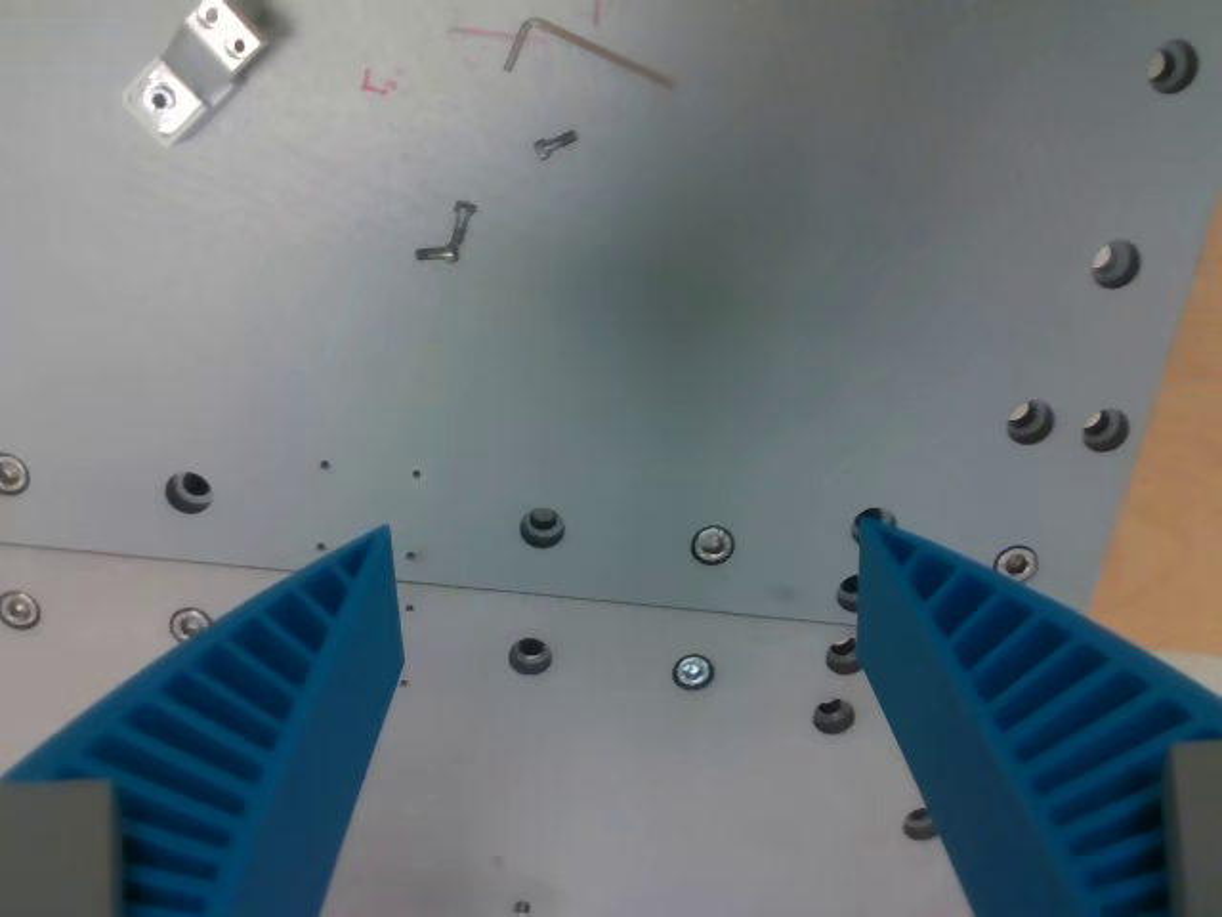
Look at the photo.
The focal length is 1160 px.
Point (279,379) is 0.0 cm above the tabletop.
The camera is 42.4 cm above the tabletop.
